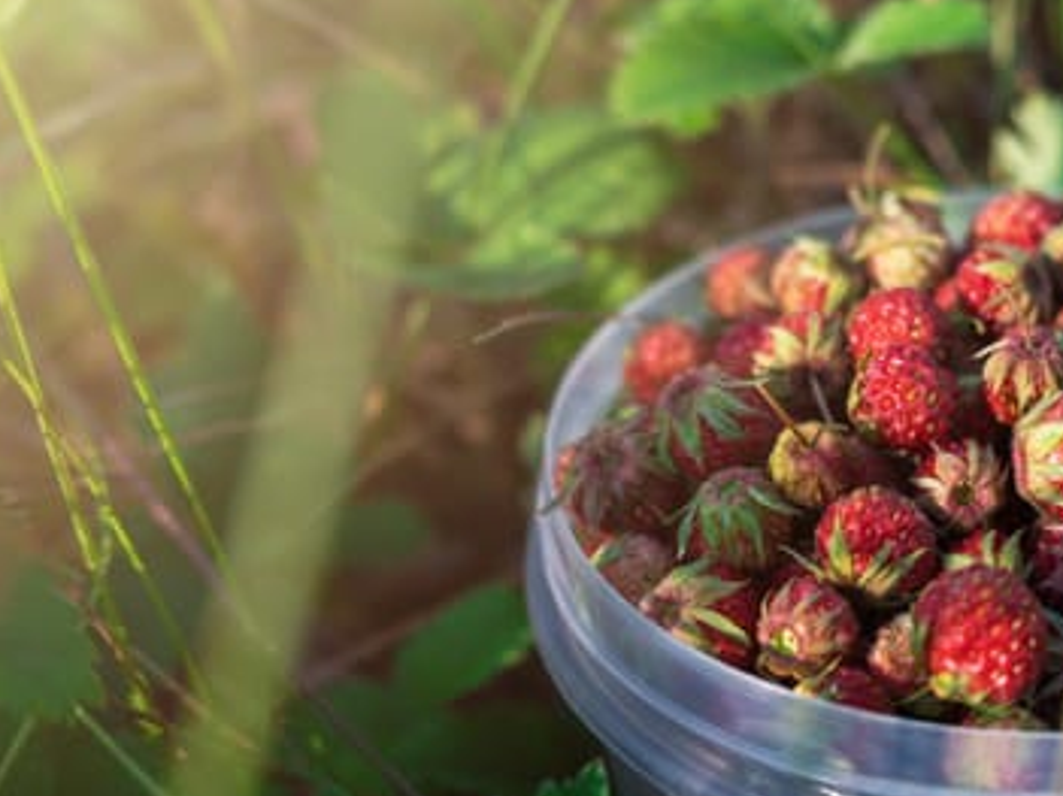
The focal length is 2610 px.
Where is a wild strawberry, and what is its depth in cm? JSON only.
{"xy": [982, 637], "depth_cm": 27.3}
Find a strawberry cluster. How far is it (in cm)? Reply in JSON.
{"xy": [1028, 473], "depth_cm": 28.9}
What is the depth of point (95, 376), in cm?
42.7
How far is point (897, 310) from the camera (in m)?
0.304
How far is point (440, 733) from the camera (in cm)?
34.0
